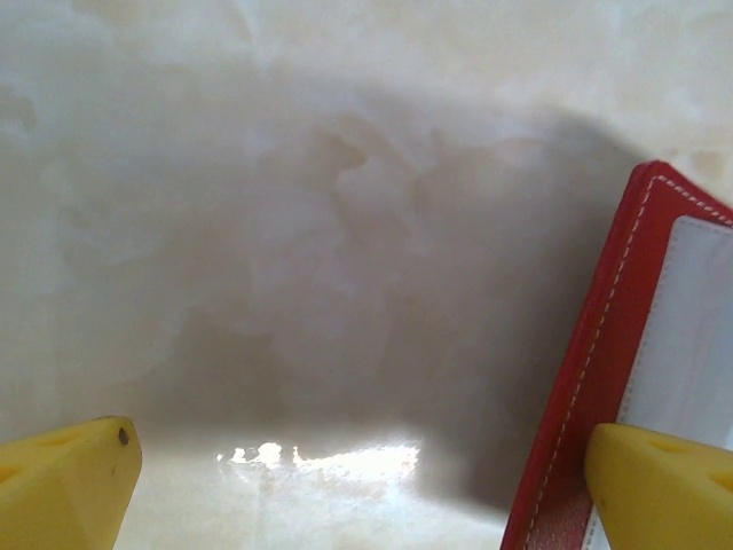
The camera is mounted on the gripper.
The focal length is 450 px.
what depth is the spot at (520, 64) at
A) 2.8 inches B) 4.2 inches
B
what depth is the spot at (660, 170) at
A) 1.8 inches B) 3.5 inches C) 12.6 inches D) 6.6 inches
B
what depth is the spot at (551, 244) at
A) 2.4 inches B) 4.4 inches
B
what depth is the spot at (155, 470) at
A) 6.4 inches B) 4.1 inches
B
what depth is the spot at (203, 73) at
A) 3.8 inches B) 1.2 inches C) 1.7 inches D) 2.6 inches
A
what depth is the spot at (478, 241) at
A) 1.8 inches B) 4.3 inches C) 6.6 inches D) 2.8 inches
B
